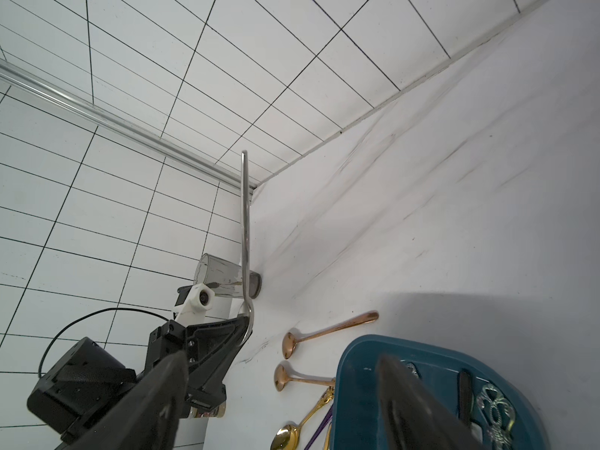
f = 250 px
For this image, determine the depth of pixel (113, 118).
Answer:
approx. 59.9 cm
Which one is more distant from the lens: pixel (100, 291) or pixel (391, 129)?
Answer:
pixel (100, 291)
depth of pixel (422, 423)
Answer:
approx. 7.3 cm
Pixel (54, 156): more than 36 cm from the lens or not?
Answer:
yes
